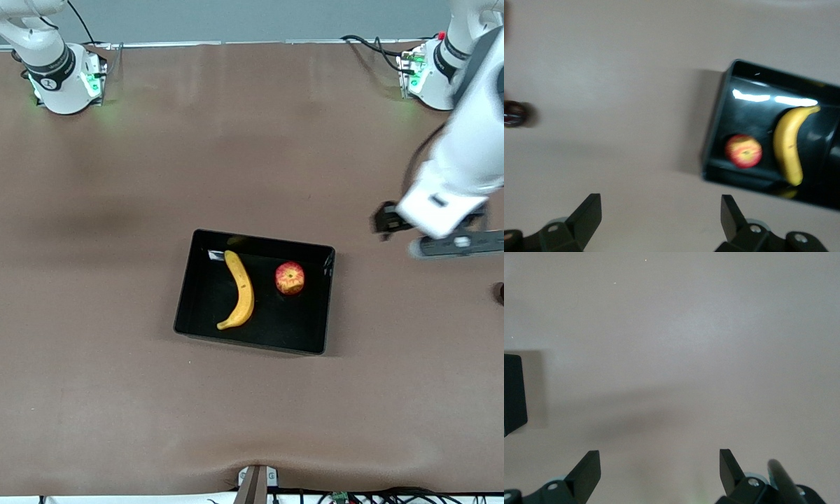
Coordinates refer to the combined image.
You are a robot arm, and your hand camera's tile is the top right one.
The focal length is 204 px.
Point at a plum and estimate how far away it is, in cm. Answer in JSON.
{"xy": [513, 113], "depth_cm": 43.2}
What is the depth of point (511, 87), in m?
0.467
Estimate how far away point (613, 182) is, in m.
0.501
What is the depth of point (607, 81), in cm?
46.8
